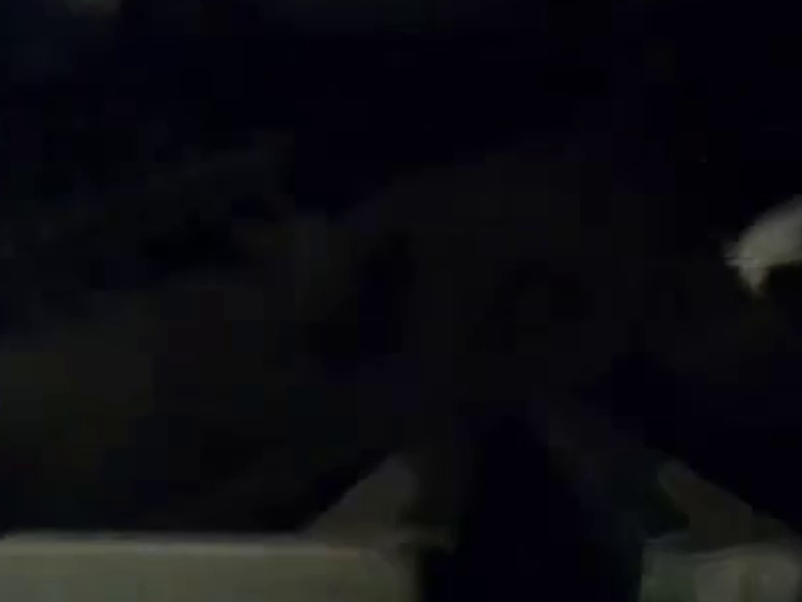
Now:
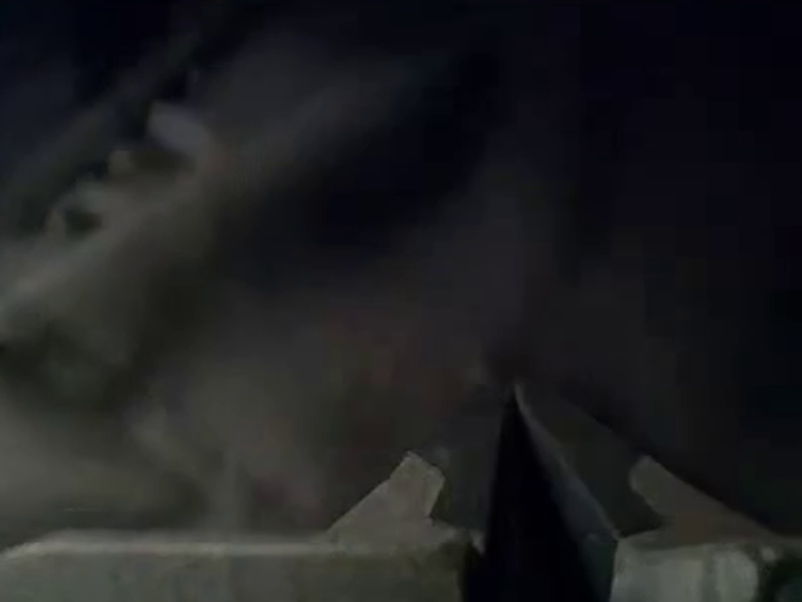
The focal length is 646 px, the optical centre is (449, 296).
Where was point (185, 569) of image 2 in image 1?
on the gripper
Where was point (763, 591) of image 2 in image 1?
on the gripper
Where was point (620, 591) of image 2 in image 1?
on the gripper
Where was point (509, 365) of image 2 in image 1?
moved
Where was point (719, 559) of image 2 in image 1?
on the gripper
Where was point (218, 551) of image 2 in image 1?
on the gripper
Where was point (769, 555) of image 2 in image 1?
on the gripper
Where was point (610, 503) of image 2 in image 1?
on the gripper
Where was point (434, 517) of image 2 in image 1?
on the gripper
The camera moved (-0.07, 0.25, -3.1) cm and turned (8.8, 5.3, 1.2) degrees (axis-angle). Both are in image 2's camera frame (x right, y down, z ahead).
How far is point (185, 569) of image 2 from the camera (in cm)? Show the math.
Same point in image 1: it moves with the camera, so can't triangulate
Depth by eye ≈ 3.4 cm
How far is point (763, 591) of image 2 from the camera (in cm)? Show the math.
Same point in image 1: it moves with the camera, so can't triangulate
Depth by eye ≈ 3.7 cm
